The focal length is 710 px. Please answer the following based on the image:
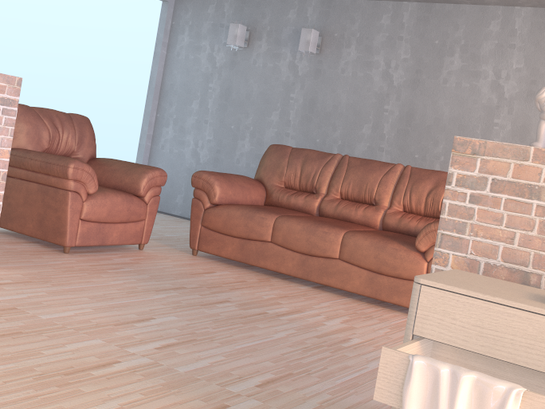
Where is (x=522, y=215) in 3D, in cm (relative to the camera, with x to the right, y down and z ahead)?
(82, 4, 228)

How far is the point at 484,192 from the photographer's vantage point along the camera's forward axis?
2349 millimetres

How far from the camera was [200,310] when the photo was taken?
380 centimetres

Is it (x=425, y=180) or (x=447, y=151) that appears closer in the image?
(x=425, y=180)

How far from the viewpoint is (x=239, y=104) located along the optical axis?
24.4 feet

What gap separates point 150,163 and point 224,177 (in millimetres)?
2740

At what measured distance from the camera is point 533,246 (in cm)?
226

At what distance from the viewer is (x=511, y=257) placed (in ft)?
7.53

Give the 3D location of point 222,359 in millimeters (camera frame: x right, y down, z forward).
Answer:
(-206, 647, 3018)

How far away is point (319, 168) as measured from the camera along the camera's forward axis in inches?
226

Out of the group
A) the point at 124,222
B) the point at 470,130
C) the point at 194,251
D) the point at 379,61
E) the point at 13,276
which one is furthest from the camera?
the point at 379,61

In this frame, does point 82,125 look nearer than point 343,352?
No

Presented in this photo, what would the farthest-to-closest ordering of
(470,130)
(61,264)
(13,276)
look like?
1. (470,130)
2. (61,264)
3. (13,276)

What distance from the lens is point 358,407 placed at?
268cm

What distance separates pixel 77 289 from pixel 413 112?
366 cm

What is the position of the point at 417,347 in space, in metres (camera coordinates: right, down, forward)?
(0.41, 0.40, 2.00)

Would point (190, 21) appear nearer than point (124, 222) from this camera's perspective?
No

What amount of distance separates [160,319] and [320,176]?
8.21 feet

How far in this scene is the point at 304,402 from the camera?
2.65m

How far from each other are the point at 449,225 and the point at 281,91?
4.92 meters

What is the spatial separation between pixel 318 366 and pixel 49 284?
159cm

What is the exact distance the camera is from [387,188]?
538 centimetres

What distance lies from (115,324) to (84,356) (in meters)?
0.50
